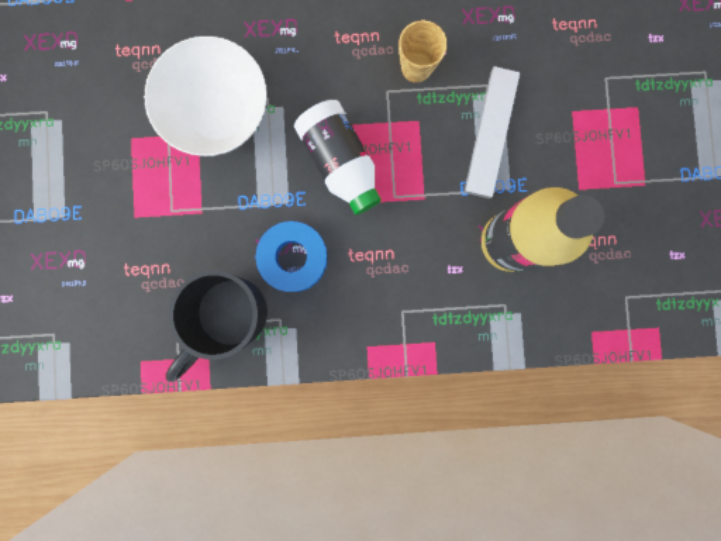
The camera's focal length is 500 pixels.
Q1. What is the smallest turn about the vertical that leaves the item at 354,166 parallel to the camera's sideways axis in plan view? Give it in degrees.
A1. Approximately 61 deg.

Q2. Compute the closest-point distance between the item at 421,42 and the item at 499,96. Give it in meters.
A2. Approximately 0.060 m.

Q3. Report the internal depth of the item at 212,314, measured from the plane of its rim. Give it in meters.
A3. Approximately 0.064 m.

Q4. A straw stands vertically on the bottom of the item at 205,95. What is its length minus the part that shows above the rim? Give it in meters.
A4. Approximately 0.042 m.

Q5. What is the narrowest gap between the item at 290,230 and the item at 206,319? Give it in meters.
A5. Approximately 0.012 m.

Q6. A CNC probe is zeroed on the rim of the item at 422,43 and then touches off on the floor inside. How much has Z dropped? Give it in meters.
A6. Approximately 0.048 m.

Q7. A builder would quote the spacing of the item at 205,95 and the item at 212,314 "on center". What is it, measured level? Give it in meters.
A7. Approximately 0.211 m.

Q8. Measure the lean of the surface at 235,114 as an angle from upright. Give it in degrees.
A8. Approximately 89 deg.

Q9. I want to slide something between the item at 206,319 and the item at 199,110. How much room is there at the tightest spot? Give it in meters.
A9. Approximately 0.113 m.

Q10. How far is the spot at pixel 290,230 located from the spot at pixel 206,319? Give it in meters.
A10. Approximately 0.126 m.

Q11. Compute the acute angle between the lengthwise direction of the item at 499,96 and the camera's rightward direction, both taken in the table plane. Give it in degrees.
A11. Approximately 77 deg.

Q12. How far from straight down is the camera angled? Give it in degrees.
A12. Approximately 3 deg.

